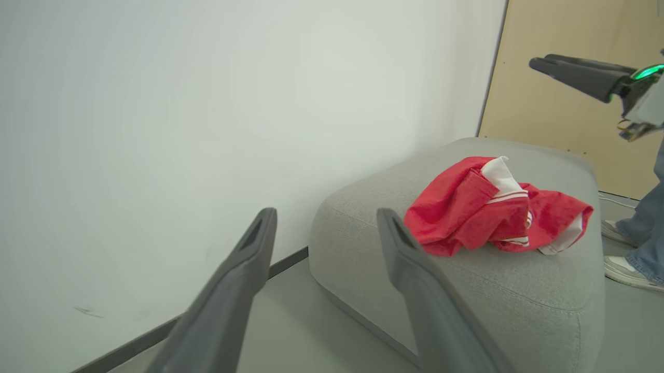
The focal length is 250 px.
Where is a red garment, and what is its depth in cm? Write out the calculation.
Position in the image: (475, 209)
Edges: (497, 158), (499, 249)
Size in the image = √((499 − 497)² + (249 − 158)²) = 91 px
Real size ≈ 15.6 cm
Distance from the camera = focal length × real size / size in the image = 250 × 15.6 / 91 = 42.9 cm
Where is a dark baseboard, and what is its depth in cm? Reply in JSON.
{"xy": [155, 335], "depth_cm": 65.1}
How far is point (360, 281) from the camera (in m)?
0.567
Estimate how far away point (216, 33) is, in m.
0.543
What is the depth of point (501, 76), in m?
1.635
